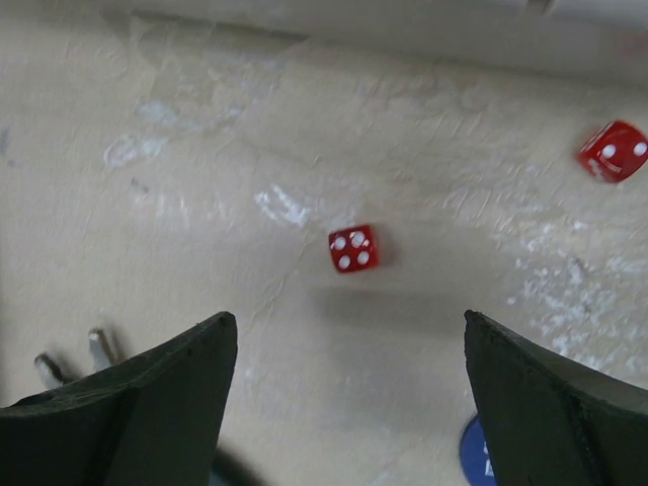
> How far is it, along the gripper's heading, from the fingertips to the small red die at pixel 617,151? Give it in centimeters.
5.0 centimetres
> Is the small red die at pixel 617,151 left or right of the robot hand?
right
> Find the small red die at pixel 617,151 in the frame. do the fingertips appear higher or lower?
lower
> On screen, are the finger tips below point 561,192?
yes
